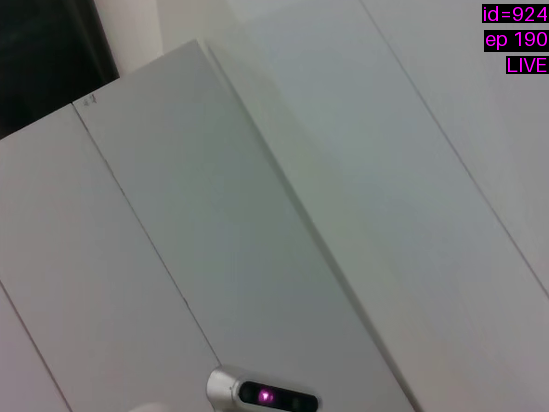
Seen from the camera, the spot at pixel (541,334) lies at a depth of 70 centimeters.
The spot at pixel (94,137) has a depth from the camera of 147 centimeters.
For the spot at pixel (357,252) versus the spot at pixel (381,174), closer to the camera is the spot at pixel (381,174).
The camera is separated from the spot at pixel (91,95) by 148 centimeters.
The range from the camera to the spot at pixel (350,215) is 110 centimeters.
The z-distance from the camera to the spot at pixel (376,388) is 141 centimeters.
